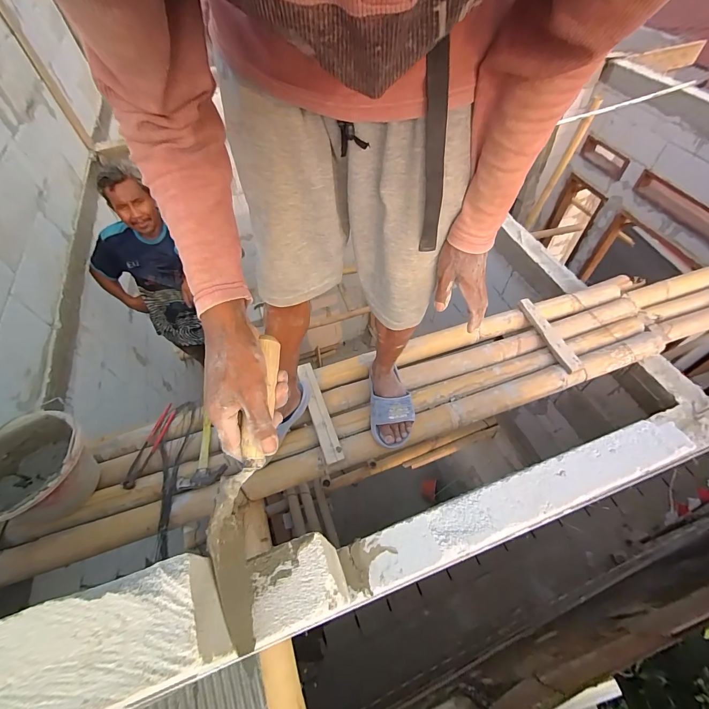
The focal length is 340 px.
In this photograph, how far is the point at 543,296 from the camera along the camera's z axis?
4.689ft

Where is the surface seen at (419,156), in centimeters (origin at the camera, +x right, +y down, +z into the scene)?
(7.9, -24.0, 41.4)

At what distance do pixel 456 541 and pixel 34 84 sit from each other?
2.564 meters

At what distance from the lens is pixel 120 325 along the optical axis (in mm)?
1869

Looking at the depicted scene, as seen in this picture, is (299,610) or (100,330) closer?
(299,610)

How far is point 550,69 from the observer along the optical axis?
298mm

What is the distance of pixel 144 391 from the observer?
6.403ft

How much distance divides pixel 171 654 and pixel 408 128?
534 millimetres

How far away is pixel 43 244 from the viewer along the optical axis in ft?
4.678

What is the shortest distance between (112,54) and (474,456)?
2.718 meters

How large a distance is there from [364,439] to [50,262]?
1545 millimetres

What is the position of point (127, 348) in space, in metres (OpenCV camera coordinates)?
(-1.248, -0.034, 1.881)

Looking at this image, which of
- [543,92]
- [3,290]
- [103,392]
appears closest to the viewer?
[543,92]

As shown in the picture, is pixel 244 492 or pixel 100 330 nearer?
pixel 244 492

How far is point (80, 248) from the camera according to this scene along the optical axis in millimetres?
1681

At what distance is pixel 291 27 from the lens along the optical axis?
0.198 metres

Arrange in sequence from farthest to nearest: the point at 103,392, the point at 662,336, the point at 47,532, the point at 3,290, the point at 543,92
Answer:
1. the point at 103,392
2. the point at 3,290
3. the point at 662,336
4. the point at 47,532
5. the point at 543,92

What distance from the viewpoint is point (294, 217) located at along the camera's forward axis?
19.80 inches

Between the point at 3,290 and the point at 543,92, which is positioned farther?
the point at 3,290

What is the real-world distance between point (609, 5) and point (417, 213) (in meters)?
0.246

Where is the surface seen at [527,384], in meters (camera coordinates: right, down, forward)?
(0.488, 0.086, 0.966)

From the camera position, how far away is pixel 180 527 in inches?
31.07

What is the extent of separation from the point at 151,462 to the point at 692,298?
190.7 cm
